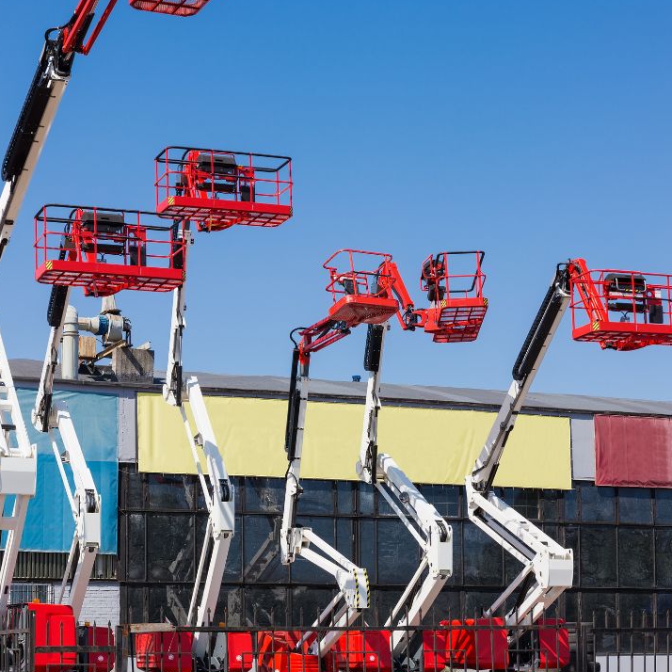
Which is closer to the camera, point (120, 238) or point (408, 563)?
point (120, 238)

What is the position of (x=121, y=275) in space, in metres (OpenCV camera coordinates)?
(-4.11, -1.17, 27.04)

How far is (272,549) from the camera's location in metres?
40.0

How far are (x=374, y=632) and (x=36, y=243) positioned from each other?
37.6 ft

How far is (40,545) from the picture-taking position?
37095mm

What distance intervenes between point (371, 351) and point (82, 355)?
11.4 m

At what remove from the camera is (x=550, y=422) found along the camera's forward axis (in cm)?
4394

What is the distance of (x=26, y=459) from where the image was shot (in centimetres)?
2667

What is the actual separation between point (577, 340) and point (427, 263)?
410cm

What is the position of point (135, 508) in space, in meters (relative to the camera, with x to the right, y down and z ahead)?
(-5.49, 4.72, 38.50)

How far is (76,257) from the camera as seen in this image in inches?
1112

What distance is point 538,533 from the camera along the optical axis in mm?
33227

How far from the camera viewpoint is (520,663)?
3292 cm

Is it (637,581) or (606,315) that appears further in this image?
(637,581)

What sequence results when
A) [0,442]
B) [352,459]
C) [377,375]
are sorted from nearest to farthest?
1. [0,442]
2. [377,375]
3. [352,459]

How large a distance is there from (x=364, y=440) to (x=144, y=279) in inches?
364

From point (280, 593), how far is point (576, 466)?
10.4m

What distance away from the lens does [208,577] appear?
1210 inches

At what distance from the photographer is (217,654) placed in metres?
31.1

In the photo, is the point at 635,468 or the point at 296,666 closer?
the point at 296,666

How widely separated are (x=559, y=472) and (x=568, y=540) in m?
2.08

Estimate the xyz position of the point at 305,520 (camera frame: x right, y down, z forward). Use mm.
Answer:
(-880, 5294, 40533)

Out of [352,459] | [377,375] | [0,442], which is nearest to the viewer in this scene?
[0,442]
